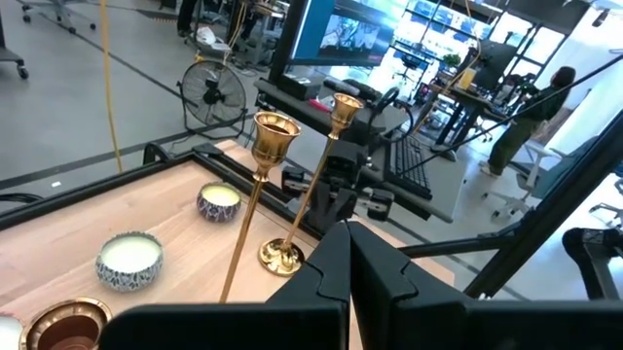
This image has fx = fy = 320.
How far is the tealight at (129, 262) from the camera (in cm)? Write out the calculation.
Real size ≈ 6.5 cm
Edges: (129, 232), (129, 291)
Apparent size = 291 − 232 = 59 px
Distance = focal length × real size / apparent size = 320 × 6.5 / 59 = 35.3 cm
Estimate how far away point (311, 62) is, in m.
1.084
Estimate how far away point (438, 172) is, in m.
1.206
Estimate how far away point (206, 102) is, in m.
2.746
